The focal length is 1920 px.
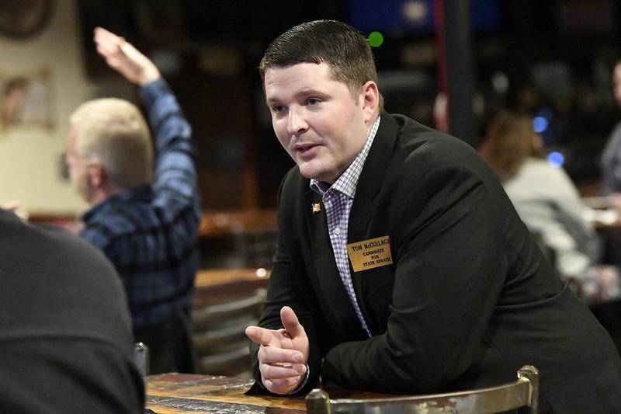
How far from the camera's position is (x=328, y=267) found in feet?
14.1

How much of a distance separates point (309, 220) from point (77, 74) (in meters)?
13.4

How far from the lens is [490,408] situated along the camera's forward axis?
3.26m

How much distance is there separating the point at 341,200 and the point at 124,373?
2.21 m

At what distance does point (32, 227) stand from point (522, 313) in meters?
1.93

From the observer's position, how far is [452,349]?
378cm

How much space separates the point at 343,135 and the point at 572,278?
21.4 ft

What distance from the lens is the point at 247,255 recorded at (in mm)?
12047

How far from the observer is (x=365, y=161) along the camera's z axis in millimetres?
4219

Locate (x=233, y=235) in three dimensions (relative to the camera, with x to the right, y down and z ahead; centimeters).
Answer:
(-69, 26, 1706)

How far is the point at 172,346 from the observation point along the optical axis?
6.79 m

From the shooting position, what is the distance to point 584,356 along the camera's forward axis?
4.03m

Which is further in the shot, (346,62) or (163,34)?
(163,34)

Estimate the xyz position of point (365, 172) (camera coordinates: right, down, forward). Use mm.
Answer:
(120, -75, 4203)

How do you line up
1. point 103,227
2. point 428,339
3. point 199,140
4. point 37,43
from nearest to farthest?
1. point 428,339
2. point 103,227
3. point 37,43
4. point 199,140

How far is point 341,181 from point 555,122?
740 inches

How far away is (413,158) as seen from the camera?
13.5ft

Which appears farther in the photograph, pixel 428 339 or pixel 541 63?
pixel 541 63

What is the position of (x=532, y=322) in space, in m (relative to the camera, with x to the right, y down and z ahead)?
(0.47, 0.24, 4.02)

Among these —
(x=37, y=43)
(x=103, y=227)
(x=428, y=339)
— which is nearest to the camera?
(x=428, y=339)

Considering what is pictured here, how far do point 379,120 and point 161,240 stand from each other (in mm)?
2445

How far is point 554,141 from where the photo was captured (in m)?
22.8

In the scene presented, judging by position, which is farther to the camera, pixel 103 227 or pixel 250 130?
pixel 250 130
